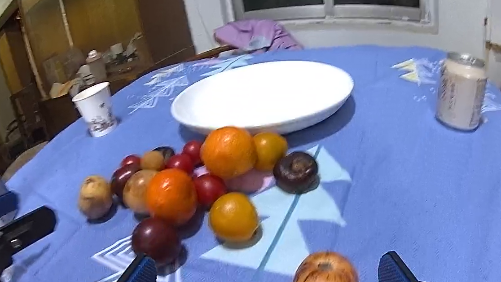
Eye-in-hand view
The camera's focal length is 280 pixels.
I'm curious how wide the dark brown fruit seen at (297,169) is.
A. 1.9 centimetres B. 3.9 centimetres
B.
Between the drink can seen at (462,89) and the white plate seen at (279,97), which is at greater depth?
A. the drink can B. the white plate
B.
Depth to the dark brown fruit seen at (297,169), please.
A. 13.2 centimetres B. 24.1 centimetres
B.
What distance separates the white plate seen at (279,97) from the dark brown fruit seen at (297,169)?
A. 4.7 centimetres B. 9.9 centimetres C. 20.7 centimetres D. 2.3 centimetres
C.
